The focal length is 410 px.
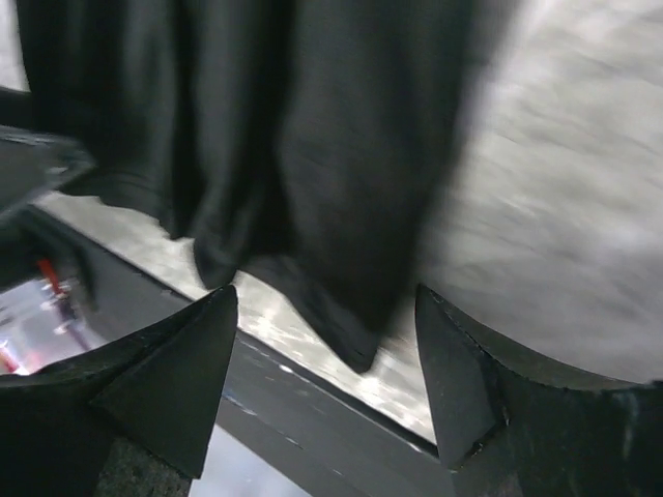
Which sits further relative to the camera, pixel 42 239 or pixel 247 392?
pixel 42 239

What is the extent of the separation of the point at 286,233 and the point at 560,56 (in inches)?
4.16

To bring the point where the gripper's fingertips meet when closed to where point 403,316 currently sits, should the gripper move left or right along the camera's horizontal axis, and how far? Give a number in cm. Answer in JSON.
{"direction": "right", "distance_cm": 3.0}

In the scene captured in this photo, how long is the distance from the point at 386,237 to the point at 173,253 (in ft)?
0.522

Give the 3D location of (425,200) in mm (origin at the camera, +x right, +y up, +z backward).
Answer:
(27, 14, -128)

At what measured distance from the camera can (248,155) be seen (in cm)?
14.5

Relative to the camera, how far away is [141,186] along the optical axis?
215 mm

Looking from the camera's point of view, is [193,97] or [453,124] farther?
[193,97]

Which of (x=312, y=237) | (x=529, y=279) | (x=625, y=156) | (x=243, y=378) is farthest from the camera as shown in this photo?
(x=243, y=378)

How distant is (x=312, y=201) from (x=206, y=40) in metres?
0.066

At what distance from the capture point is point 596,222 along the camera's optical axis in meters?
0.106

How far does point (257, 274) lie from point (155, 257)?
111 mm

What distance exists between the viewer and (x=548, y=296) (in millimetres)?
123

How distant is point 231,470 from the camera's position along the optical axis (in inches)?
14.22

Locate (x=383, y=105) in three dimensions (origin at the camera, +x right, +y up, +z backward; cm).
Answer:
(1.3, 4.0, -11.6)

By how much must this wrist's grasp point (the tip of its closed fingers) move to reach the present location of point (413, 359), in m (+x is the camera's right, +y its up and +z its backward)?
(0.036, -0.028, -0.019)

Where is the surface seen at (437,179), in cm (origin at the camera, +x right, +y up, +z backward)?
(3.0, 2.0, -12.4)

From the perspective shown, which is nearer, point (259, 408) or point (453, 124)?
point (453, 124)

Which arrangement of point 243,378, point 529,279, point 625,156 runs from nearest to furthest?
point 625,156 < point 529,279 < point 243,378

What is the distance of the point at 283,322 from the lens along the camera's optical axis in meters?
0.212

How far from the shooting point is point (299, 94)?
0.128 m

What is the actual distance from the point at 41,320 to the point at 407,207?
0.567 m

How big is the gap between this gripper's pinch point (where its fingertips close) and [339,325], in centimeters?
2.1

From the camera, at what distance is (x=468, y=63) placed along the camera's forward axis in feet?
0.345

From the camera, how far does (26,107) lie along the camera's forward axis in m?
0.202

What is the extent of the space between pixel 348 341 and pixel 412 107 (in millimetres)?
95

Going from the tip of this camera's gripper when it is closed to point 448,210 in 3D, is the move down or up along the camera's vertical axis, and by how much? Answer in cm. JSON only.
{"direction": "up", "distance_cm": 3.0}
